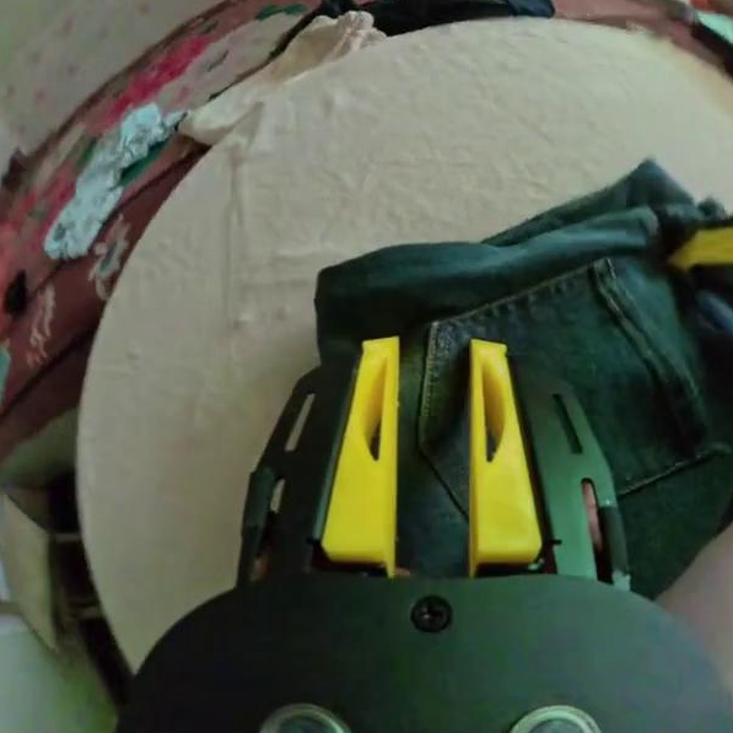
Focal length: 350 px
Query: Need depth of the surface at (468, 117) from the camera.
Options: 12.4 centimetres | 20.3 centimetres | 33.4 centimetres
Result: 33.4 centimetres
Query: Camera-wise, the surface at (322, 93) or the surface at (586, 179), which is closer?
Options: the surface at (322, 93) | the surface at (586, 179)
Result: the surface at (586, 179)
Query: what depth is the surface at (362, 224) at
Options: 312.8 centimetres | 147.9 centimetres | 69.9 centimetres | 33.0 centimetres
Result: 33.0 centimetres
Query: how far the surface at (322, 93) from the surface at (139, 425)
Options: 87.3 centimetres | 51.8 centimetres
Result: 51.8 centimetres
